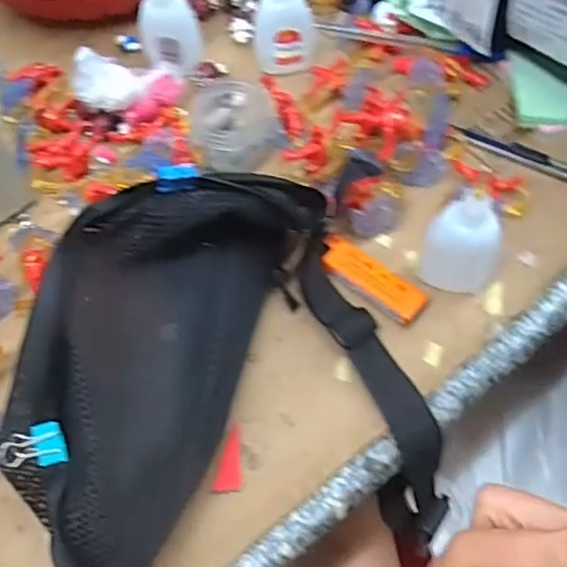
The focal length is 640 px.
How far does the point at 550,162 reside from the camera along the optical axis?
464 millimetres

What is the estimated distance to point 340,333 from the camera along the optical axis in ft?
1.28

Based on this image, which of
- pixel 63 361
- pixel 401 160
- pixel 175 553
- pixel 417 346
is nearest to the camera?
pixel 63 361

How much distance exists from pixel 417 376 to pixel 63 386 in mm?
204

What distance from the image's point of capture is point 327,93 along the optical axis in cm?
49.3

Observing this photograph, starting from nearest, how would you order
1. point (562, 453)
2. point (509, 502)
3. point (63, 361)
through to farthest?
point (509, 502) < point (63, 361) < point (562, 453)

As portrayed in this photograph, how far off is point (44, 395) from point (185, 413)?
6.8 cm

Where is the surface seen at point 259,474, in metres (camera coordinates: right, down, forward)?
(-0.014, 0.108, 0.363)

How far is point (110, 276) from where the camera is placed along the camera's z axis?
31.5 centimetres

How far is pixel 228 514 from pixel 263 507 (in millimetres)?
19

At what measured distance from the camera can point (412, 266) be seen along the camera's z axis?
1.379ft

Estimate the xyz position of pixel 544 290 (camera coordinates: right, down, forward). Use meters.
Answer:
(0.170, 0.004, 0.420)

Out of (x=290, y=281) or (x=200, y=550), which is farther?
(x=290, y=281)

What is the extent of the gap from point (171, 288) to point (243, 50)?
0.933 ft

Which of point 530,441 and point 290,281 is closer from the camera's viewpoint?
point 290,281

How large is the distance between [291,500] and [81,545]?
119 mm

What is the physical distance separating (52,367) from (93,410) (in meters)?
0.03

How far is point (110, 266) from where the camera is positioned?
1.037 feet

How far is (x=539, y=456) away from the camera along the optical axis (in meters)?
0.61

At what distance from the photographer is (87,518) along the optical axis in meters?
0.29

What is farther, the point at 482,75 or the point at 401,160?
the point at 482,75

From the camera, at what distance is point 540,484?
1.963 ft

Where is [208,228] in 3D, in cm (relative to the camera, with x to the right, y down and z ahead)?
(-4.1, -3.0, 35.2)
